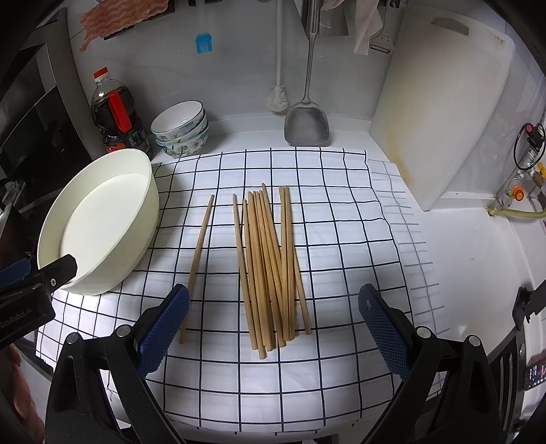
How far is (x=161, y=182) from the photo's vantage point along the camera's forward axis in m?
0.355

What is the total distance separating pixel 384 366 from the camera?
197 mm

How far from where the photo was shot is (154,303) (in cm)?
24.2

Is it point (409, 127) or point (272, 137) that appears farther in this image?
point (272, 137)

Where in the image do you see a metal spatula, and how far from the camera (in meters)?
[306,123], 0.368 meters

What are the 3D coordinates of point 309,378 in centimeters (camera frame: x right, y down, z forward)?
(4.1, 16.6, 19.7)

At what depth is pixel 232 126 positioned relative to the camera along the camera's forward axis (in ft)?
1.454

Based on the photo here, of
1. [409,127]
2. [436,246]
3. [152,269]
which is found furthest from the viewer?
[409,127]

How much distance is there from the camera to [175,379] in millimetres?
188

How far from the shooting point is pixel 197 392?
7.16 inches

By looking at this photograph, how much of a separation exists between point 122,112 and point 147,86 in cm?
10.2

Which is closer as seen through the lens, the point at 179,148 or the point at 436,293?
the point at 436,293

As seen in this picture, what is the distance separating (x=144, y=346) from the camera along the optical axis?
0.060 meters

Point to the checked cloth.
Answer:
(341, 239)

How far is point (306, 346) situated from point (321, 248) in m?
0.136

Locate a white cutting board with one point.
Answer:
[440, 112]

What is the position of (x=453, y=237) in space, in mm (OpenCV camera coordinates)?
(353, 9, 303)

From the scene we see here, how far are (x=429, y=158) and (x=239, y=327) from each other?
41.5 cm

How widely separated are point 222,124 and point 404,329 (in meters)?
0.503

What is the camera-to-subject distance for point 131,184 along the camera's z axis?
1.091 feet

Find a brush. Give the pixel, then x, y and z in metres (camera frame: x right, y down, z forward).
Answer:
[278,98], at (0.009, -0.289, 0.387)
